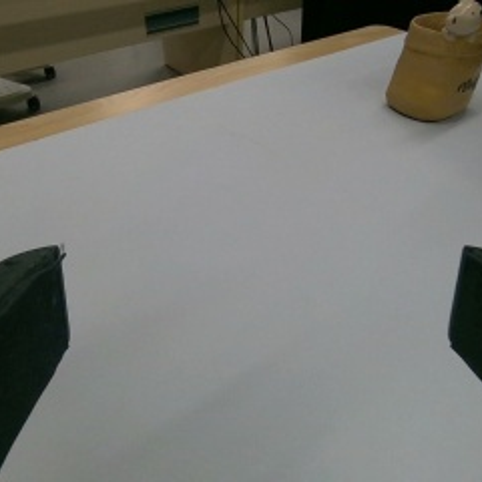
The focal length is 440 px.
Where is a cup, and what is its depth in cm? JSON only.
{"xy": [438, 69], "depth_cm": 37.8}
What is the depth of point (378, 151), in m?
0.371
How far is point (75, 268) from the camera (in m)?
0.273
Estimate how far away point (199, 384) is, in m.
0.211
